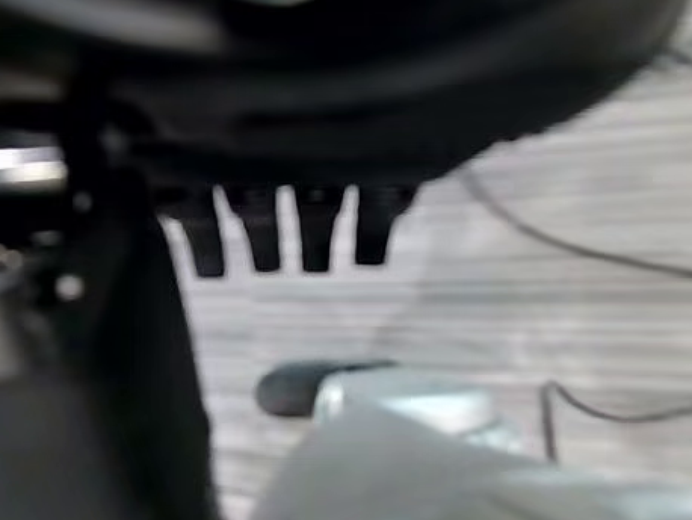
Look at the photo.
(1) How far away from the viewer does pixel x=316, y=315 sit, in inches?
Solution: Around 23.2 inches.
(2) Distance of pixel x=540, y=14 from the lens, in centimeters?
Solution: The depth is 4.8 centimeters.
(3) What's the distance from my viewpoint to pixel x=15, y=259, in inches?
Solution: Looks like 1.7 inches.
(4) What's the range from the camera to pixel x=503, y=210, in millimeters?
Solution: Roughly 571 millimeters from the viewpoint.
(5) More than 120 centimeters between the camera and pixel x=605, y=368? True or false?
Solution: False
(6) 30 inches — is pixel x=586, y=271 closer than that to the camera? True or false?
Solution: True
